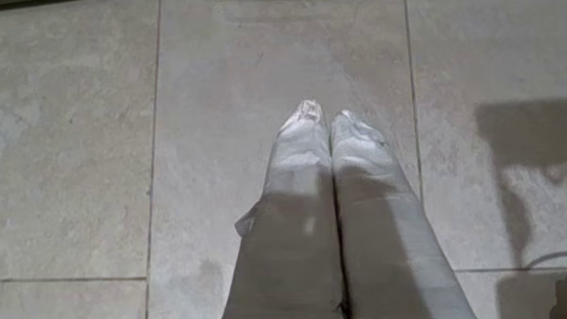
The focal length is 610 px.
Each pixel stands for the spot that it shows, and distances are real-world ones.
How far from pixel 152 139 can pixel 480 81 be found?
1.424 ft

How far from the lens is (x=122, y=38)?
83.4 centimetres

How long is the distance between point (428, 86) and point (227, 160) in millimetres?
280

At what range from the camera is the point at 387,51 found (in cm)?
82.3

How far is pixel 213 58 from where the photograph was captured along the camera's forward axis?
2.707 ft

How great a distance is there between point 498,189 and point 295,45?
0.322 m

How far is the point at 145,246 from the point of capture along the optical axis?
745 millimetres

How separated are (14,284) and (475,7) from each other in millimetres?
699

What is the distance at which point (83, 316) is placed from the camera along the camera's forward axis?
721 mm

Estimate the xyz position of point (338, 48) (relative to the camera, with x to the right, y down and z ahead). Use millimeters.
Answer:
(72, -149, 827)

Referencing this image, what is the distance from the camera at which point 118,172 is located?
0.775 m

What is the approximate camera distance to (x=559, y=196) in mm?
758

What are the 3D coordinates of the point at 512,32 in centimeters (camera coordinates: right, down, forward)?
(30.5, -17.1, 82.7)

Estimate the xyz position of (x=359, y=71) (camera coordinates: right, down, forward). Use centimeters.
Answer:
(9.9, -11.6, 81.5)

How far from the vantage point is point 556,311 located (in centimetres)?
71.7

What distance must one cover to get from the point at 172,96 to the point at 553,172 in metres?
0.496

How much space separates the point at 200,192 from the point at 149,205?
0.213 ft

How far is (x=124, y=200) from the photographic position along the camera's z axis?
76.4 cm
